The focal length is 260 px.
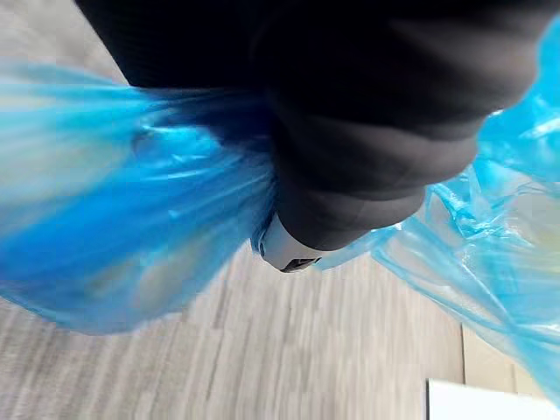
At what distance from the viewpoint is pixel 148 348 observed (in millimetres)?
565

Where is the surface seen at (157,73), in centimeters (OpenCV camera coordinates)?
(-3.4, -3.7, 6.9)

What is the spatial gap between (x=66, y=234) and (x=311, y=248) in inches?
3.77

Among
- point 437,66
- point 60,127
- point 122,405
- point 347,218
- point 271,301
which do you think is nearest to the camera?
point 437,66

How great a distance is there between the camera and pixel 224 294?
0.746 meters

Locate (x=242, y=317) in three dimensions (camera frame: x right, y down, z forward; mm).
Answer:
(-133, 294, 788)

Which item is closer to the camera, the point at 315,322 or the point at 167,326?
the point at 167,326

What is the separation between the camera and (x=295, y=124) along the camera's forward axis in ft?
0.193

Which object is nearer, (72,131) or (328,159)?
(328,159)

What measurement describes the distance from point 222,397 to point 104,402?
0.994 feet

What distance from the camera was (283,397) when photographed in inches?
35.09

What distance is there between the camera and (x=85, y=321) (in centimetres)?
12.6

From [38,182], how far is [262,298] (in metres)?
0.798

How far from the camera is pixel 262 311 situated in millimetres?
855

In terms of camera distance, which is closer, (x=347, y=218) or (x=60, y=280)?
(x=347, y=218)

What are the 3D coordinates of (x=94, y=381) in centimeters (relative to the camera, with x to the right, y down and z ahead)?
(-36.3, 30.6, 49.7)

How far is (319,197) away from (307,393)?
3.730 feet

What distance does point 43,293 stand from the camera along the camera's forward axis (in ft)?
0.353

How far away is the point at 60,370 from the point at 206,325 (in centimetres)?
29.4

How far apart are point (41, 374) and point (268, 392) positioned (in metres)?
0.610

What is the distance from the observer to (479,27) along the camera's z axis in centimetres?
3.9

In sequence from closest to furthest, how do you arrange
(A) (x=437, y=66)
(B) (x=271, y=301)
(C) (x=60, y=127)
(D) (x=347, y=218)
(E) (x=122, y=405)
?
1. (A) (x=437, y=66)
2. (D) (x=347, y=218)
3. (C) (x=60, y=127)
4. (E) (x=122, y=405)
5. (B) (x=271, y=301)

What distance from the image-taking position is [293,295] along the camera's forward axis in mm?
977
